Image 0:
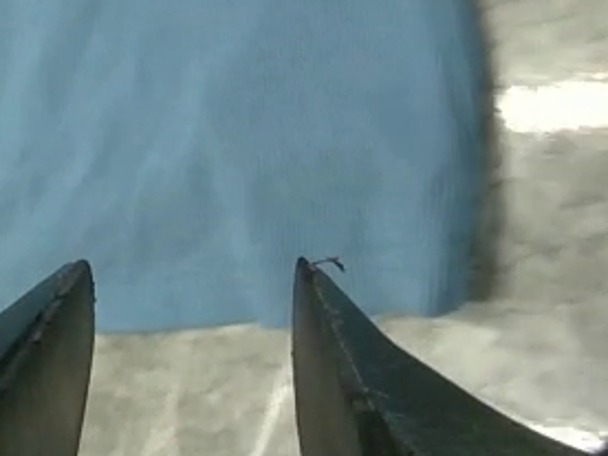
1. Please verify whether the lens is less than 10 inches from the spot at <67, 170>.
no
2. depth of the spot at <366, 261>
8.8 inches
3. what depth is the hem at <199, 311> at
10.4 inches
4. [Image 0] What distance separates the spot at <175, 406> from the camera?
10.7 inches
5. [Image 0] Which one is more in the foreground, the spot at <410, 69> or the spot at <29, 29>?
the spot at <410, 69>
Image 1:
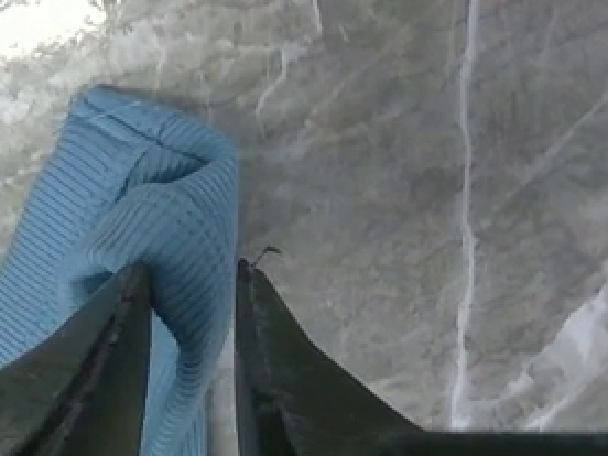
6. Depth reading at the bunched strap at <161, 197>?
6.4 inches
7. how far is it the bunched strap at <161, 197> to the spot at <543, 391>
3.9 inches
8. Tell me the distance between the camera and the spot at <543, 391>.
8.0 inches
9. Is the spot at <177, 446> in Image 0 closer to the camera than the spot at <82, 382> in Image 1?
no
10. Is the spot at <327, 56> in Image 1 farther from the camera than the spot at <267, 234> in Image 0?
no
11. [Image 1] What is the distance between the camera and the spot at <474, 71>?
7.1 inches
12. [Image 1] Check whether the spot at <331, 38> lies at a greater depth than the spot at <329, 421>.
yes
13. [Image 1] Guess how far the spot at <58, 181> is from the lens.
7.0 inches
